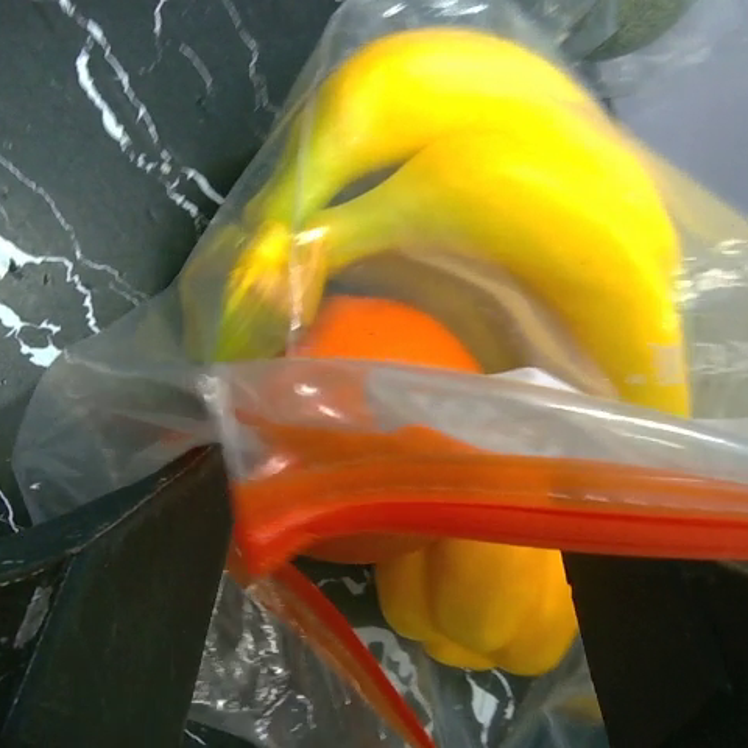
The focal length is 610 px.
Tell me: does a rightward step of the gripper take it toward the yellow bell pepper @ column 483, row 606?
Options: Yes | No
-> Yes
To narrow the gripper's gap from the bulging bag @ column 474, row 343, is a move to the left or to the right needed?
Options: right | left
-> right
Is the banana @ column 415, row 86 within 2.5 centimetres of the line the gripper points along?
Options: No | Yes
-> No
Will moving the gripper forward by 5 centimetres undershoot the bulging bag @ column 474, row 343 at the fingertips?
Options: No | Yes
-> No
